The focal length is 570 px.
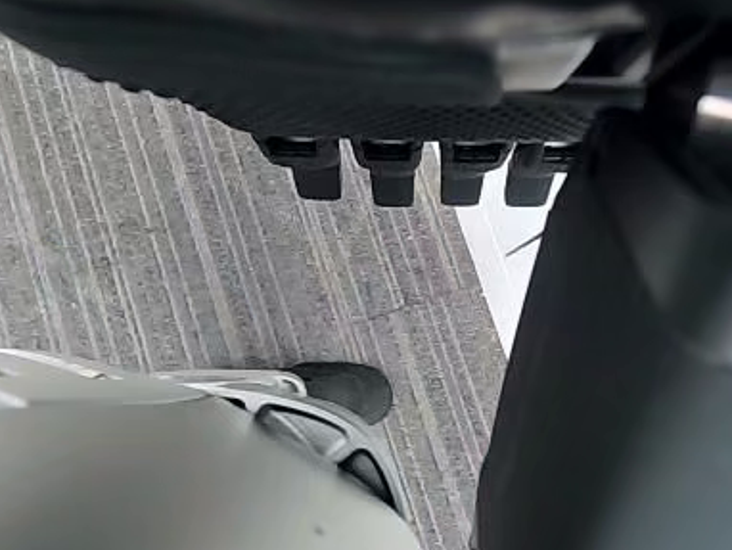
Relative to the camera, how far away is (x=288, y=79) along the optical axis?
6.3 cm

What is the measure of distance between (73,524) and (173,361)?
1.799ft

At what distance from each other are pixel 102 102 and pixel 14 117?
8.8cm

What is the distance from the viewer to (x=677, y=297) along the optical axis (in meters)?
0.044

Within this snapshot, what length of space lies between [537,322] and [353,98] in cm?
3.3

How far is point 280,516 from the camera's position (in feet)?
0.392

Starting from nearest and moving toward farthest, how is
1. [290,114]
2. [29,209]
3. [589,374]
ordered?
1. [589,374]
2. [290,114]
3. [29,209]

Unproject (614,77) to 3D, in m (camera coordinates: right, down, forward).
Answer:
(0.027, -0.021, 0.059)

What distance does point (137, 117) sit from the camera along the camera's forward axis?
2.122 feet

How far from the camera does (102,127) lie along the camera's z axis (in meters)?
0.643

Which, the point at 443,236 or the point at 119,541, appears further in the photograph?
the point at 443,236

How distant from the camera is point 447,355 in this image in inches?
24.97

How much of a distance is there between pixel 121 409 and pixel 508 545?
9.9 cm

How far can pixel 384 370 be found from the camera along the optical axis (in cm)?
62.8

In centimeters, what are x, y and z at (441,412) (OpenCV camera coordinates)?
(8.4, 15.1, 62.6)

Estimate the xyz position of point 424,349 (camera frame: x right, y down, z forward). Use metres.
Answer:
(0.066, 0.083, 0.633)

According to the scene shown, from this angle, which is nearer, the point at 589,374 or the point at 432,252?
the point at 589,374

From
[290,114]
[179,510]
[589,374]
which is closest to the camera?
[589,374]

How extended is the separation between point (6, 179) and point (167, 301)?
0.207 metres

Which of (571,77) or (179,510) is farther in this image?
(179,510)

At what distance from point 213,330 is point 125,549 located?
1.788 ft

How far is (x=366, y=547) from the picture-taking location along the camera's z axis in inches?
5.39

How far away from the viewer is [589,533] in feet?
0.169
